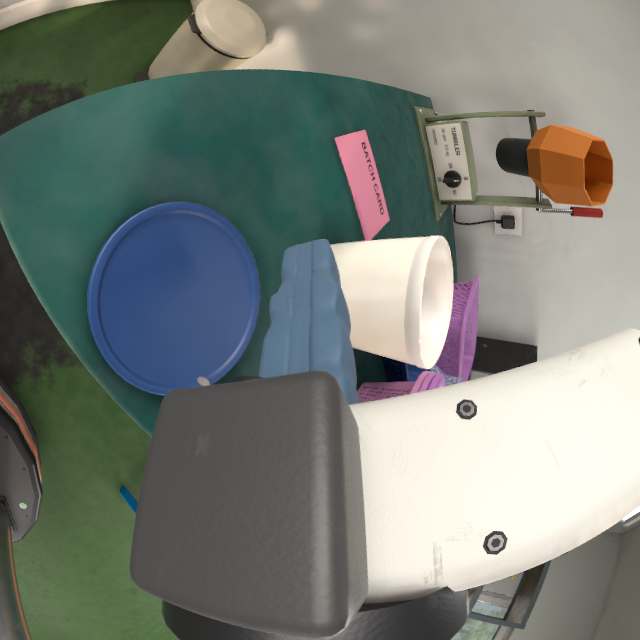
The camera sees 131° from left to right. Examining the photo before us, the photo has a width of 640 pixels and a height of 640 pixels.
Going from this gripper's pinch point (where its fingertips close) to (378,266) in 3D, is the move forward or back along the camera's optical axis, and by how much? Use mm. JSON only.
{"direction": "forward", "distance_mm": 64}

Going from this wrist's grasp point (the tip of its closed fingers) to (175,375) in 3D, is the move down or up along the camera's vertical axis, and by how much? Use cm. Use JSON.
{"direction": "down", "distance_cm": 6.2}

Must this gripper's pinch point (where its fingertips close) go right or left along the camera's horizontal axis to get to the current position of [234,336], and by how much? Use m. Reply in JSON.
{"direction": "left", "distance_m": 0.055}

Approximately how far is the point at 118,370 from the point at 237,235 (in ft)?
0.360

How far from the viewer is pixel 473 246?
73.0 cm

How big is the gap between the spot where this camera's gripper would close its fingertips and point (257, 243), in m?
0.080

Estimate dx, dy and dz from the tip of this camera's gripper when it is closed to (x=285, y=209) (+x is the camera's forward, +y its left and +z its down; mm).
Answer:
(78, 25, -60)

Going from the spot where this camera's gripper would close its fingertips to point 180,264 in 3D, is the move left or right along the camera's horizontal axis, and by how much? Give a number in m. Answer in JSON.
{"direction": "left", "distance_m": 0.077}

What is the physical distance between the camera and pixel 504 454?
38mm

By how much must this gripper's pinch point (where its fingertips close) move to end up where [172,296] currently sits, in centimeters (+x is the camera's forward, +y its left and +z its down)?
(1.0, 8.1, 1.6)

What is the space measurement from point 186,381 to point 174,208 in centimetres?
10.3

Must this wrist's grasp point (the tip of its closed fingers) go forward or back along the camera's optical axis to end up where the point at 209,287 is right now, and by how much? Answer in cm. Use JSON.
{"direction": "forward", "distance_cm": 2.9}

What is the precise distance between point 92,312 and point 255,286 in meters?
0.109

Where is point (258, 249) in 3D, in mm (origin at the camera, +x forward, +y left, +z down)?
(197, 45, -52)

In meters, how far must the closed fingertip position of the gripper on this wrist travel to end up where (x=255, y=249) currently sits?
0.079

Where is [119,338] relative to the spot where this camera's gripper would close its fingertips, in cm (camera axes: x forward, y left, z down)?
(-1.3, 10.3, 3.9)

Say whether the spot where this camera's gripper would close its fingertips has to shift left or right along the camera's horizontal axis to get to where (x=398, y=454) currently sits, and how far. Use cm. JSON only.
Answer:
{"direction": "right", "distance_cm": 1.7}

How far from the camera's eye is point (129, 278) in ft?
0.398

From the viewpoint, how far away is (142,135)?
0.369 ft

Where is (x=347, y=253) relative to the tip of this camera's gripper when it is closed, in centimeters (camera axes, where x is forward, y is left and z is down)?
(9.0, -2.5, -2.5)
